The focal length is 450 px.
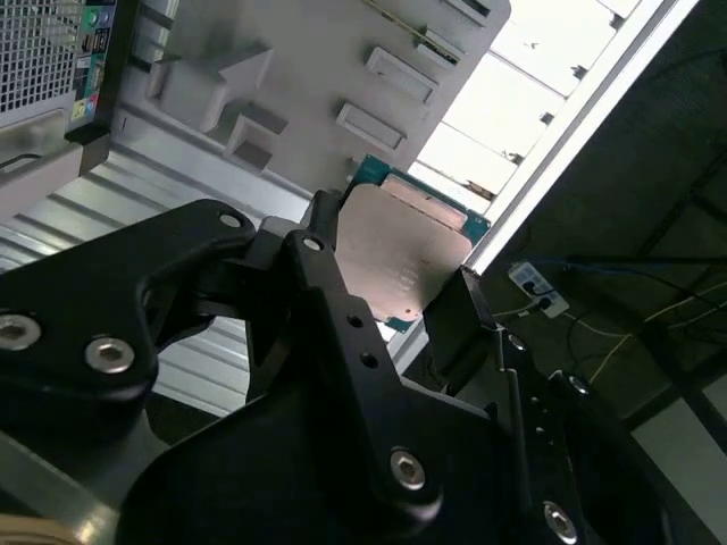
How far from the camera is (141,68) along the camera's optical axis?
1.198 ft

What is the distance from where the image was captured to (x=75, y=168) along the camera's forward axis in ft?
1.142

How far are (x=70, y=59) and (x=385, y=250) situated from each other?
0.975ft

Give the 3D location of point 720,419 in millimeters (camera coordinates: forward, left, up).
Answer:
(1130, -912, -382)

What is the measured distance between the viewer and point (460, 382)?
124mm

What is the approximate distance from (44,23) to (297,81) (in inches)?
6.53

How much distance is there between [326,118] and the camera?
1.223 ft

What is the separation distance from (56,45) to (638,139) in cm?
129.6

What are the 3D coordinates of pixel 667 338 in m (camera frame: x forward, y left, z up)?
(1.438, -0.987, -0.225)

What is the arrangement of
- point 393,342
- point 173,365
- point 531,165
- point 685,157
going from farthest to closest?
point 685,157 → point 173,365 → point 393,342 → point 531,165

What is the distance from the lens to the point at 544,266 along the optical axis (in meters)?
1.353

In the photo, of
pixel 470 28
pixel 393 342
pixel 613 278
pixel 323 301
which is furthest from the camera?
pixel 613 278

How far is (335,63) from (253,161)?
0.331 feet

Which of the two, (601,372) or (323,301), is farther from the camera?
(601,372)

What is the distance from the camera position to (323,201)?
0.138m

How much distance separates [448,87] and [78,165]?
29.8cm

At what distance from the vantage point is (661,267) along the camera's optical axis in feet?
4.284

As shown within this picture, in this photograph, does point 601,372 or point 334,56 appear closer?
point 334,56

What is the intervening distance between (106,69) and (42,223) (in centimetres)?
19.0

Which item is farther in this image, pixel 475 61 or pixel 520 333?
pixel 520 333

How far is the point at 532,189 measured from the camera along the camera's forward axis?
1.317ft

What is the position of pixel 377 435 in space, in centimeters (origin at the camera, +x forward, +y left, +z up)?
(6.4, -0.2, -2.4)

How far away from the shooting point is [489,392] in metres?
0.104
